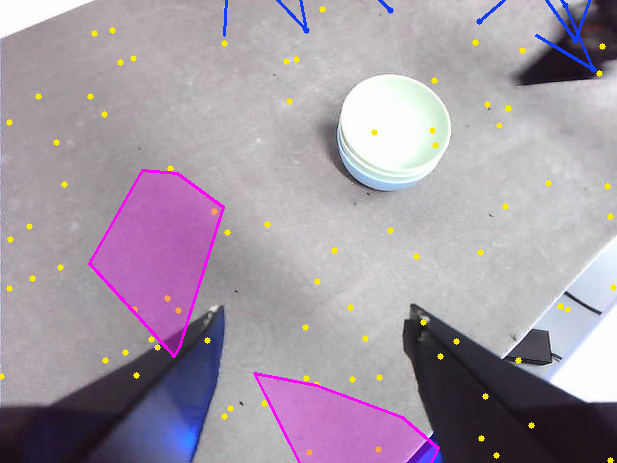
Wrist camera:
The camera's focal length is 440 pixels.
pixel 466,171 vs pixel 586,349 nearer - Pixel 586,349.
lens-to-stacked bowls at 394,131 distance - 62.1 centimeters.
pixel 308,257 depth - 54.7 centimeters.
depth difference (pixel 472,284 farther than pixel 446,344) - 44.9 centimeters.
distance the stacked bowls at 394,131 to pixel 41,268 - 48.1 centimeters.
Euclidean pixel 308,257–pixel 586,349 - 35.0 centimeters.
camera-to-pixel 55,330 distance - 48.2 centimeters.
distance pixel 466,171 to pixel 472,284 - 17.4 centimeters.
